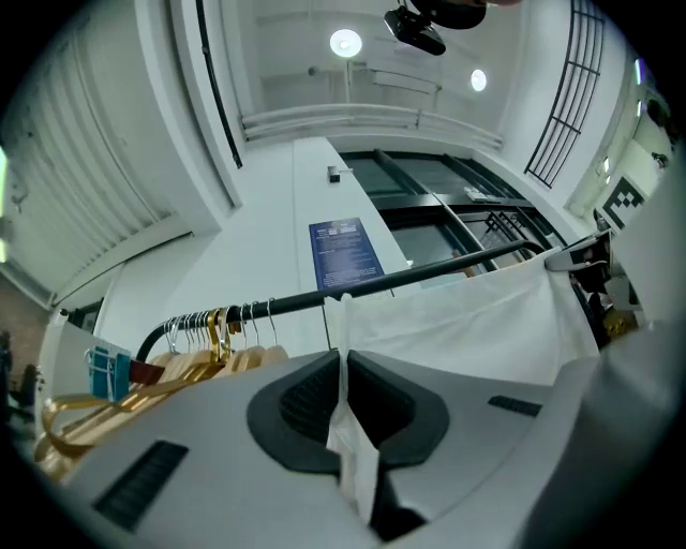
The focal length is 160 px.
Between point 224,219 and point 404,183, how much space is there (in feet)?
7.205

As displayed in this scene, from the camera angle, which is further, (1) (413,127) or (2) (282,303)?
(1) (413,127)

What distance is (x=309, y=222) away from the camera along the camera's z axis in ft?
2.999

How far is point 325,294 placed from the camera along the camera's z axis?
0.240 metres

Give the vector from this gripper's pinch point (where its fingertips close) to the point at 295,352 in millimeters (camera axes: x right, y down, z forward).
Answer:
(-169, 235, 420)

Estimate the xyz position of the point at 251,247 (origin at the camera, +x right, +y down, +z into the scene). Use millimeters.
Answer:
(-494, -133, 828)

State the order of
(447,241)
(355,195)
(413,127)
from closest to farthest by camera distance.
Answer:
(355,195) → (447,241) → (413,127)

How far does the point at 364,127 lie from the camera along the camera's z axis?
97.68 inches

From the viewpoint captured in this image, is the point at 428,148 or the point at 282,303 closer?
the point at 282,303

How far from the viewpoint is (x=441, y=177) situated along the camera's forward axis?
8.185 feet

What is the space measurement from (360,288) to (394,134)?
140.41 inches

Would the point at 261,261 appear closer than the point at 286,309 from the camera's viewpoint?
No

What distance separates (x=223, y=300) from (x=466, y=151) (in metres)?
5.153

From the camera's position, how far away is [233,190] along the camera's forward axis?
38.93 inches

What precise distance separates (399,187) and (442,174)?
1328mm

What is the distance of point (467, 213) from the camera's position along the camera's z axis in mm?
1555

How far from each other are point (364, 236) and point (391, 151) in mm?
3004

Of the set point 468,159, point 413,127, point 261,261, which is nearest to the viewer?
point 261,261

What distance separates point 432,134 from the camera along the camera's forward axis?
265.1 centimetres

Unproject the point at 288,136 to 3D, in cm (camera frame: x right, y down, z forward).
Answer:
(-88.6, -229.8, 223.7)

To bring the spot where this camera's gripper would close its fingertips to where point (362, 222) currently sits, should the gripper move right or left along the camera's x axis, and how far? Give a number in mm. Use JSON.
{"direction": "right", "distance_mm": 119}

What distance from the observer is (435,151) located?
2.791 meters

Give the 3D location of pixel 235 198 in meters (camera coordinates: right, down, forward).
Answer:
(-0.796, -0.546, 1.043)

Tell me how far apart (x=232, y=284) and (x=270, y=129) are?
9.337ft

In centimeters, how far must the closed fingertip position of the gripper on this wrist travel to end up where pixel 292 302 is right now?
14.9

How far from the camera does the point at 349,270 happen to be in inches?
28.17

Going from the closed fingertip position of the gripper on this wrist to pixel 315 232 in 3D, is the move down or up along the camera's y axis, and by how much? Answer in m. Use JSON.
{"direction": "up", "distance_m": 0.265}
